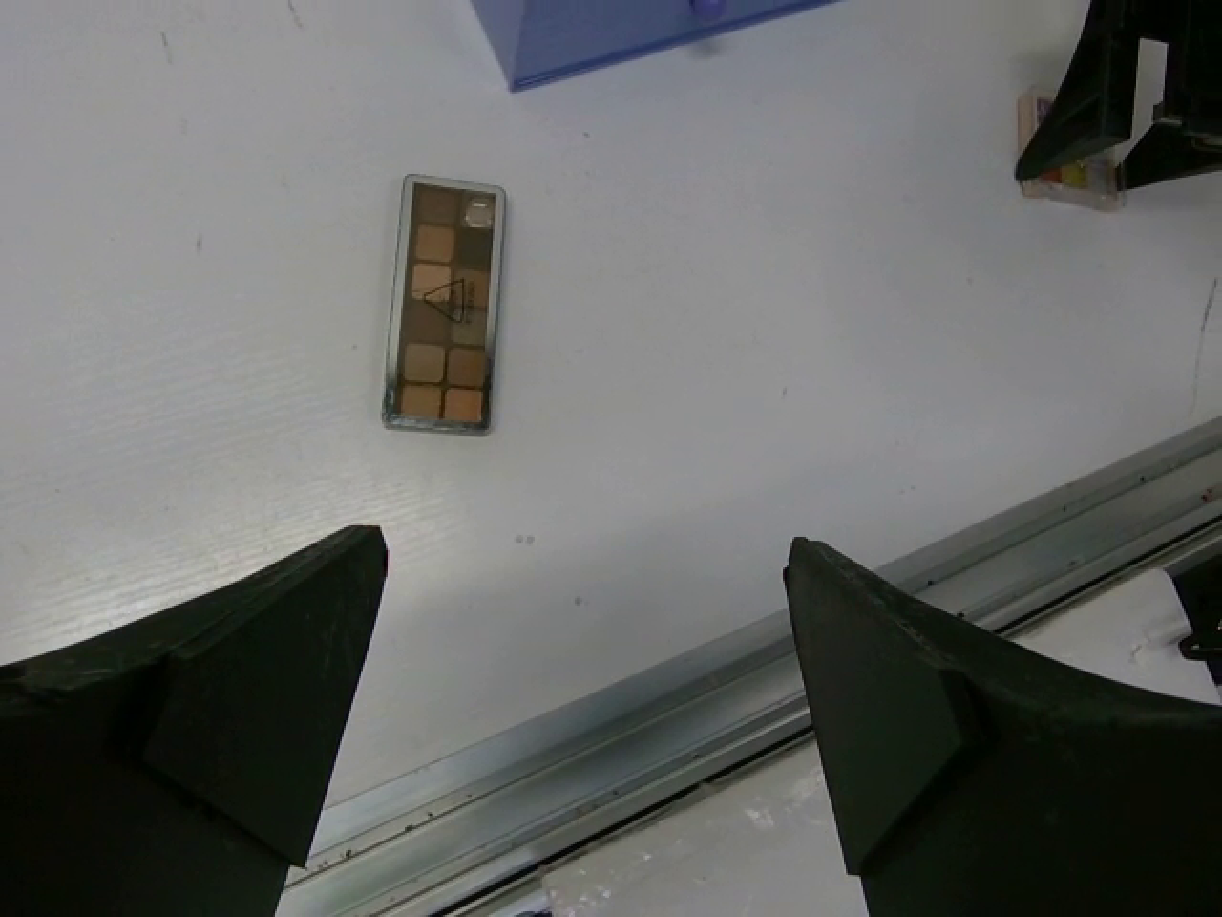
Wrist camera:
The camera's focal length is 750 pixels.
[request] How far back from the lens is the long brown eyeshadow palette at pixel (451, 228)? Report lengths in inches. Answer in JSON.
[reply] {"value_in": 15}
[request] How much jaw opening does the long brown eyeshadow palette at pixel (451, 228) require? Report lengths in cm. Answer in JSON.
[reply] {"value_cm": 5}
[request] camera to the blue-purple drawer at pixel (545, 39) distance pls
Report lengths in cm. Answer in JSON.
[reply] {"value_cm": 37}
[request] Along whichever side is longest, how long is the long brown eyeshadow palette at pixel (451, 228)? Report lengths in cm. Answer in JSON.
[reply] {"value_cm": 13}
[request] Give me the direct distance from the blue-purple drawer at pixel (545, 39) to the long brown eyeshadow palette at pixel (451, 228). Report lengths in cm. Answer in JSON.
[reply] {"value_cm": 11}
